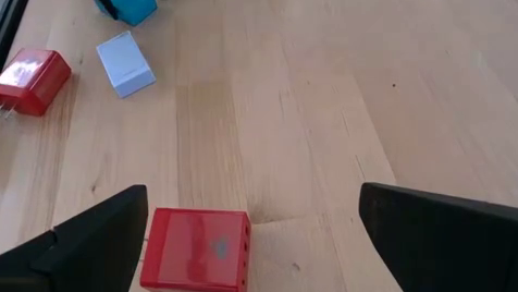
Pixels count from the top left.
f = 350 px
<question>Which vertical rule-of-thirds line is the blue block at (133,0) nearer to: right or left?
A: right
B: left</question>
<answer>B</answer>
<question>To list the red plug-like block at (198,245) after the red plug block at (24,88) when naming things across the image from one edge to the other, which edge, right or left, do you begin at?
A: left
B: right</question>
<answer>A</answer>
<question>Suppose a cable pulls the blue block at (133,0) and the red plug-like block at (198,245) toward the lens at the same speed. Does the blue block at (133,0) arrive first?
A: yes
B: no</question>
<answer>B</answer>
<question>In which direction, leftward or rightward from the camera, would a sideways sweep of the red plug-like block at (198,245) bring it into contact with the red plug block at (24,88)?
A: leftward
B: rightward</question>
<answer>A</answer>
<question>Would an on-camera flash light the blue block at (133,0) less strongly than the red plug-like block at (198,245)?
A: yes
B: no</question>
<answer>A</answer>
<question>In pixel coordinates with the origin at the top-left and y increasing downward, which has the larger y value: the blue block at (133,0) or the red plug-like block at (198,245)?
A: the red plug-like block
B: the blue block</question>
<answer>A</answer>
